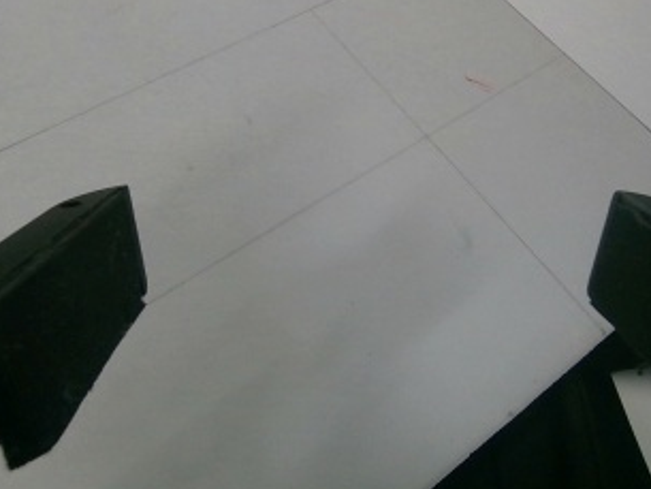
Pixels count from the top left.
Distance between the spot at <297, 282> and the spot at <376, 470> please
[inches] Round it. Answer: about 3 inches
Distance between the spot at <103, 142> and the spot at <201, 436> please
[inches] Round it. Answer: about 5 inches
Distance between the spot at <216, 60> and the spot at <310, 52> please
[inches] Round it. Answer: about 2 inches
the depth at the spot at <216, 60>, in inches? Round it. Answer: about 9 inches
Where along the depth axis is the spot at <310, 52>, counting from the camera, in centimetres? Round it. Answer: about 22 centimetres
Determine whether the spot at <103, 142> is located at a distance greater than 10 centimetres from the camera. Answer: yes
